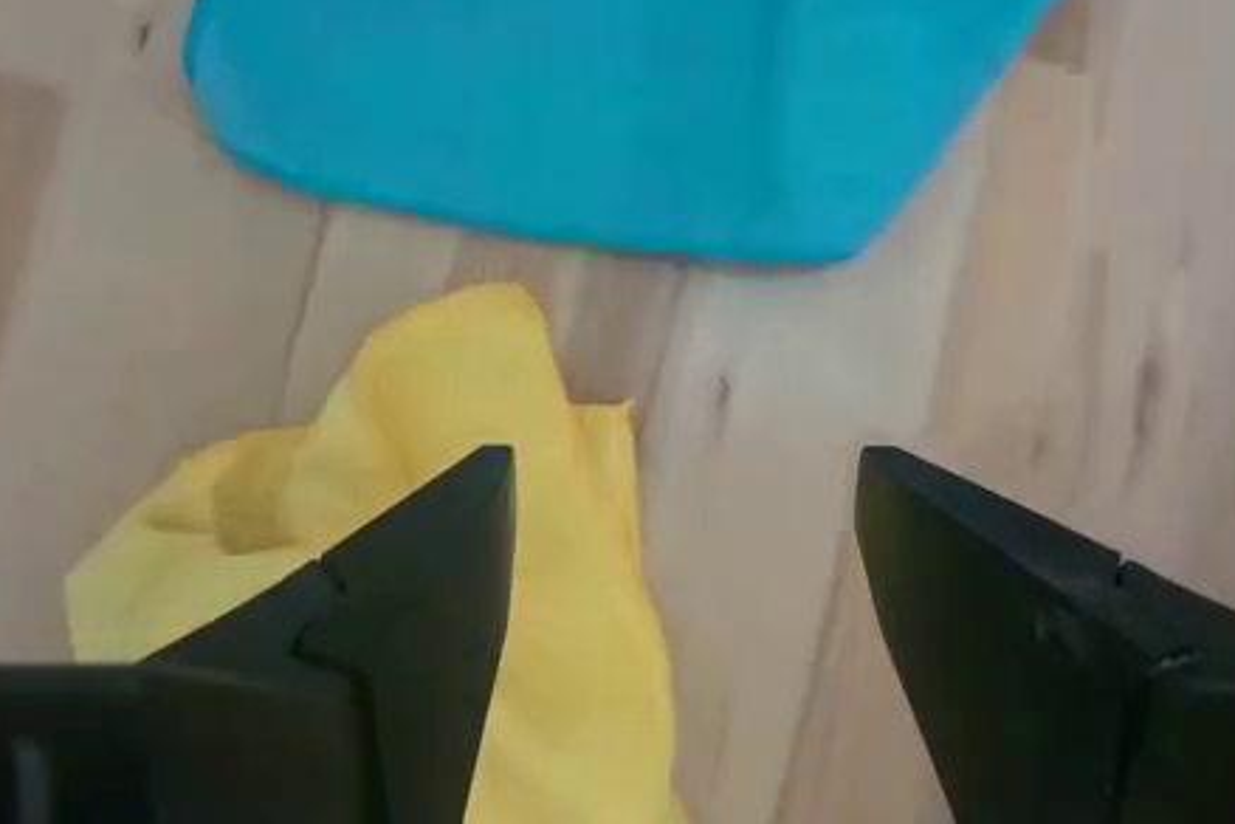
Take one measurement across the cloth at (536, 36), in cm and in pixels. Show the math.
Actual span ≈ 29.0 cm
Edges: (187, 36), (1024, 36)
Span in pixels = 1024 - 187 = 837 px
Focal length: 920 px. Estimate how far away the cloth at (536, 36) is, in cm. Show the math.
Depth = focal length · actual span / span in pixels = 920 · 29.0 / 837 = 31.9 cm
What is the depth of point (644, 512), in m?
0.316
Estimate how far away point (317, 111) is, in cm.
30.7
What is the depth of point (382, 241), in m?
0.313
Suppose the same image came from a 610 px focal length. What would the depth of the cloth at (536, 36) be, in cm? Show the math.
Depth = focal length · actual span / span in pixels = 610 · 29.0 / 837 = 21.1 cm
